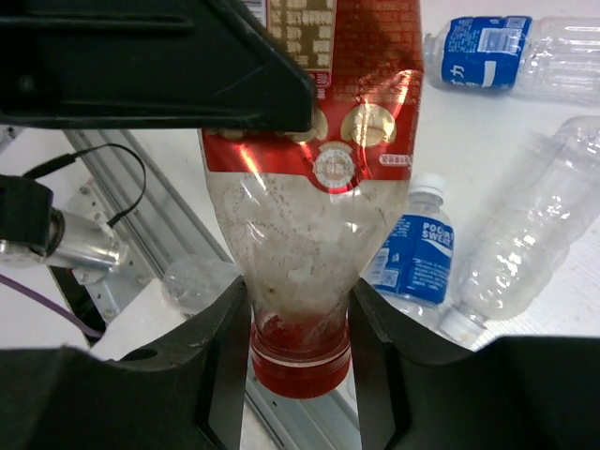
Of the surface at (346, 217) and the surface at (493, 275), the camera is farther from the surface at (493, 275).
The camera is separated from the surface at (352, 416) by three hundred forty-four millimetres.
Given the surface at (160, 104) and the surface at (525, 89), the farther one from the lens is the surface at (525, 89).
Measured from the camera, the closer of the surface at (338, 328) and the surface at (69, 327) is the surface at (338, 328).
